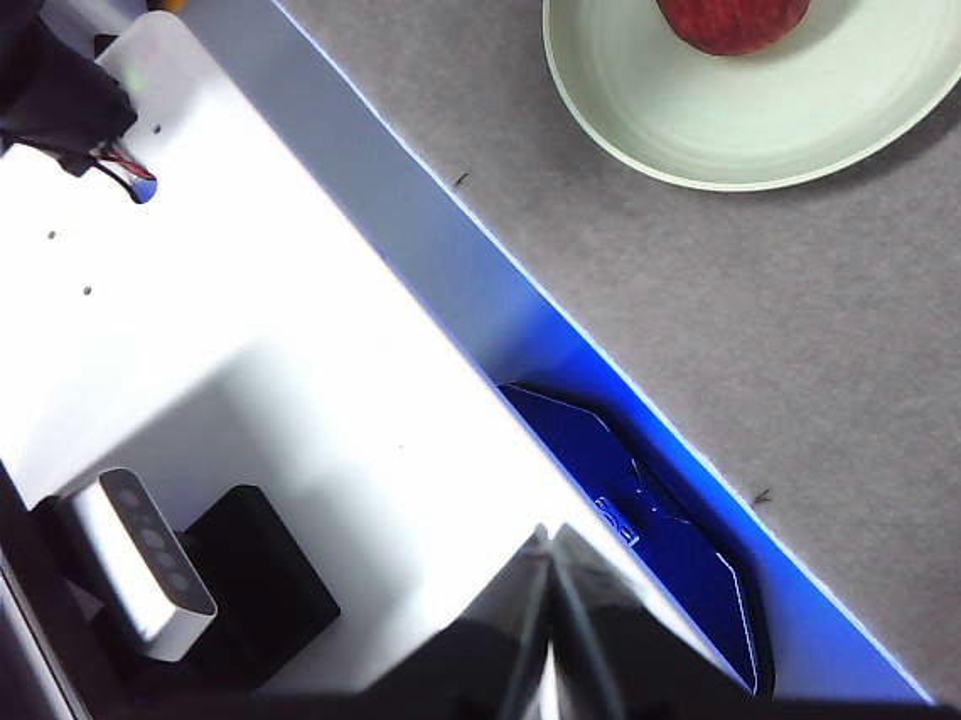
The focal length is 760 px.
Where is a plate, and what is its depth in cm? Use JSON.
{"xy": [793, 118], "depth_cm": 34.7}
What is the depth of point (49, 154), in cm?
44.3
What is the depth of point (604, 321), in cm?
36.0
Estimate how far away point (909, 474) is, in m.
0.313
